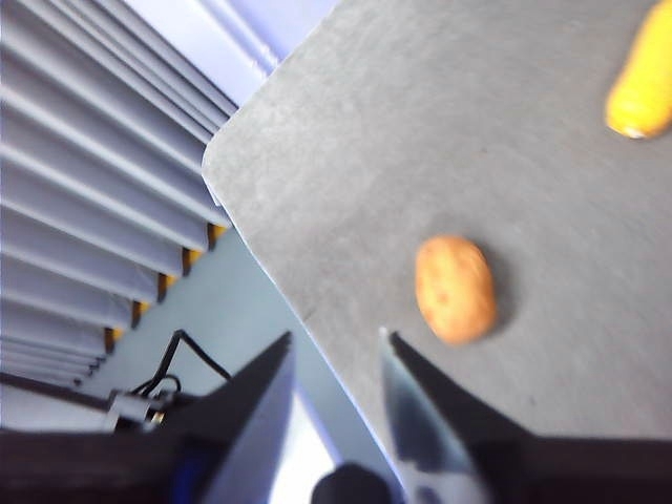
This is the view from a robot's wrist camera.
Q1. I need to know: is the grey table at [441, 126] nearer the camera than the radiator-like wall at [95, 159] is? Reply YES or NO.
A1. YES

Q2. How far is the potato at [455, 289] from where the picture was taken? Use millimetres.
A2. Depth: 370 millimetres.

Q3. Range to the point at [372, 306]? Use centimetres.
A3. Around 46.3 centimetres.

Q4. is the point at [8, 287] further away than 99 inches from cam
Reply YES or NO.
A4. NO

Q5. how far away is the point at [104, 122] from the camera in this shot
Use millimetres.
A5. It's about 1259 millimetres away.

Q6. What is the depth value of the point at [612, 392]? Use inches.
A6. Estimated at 13.4 inches.

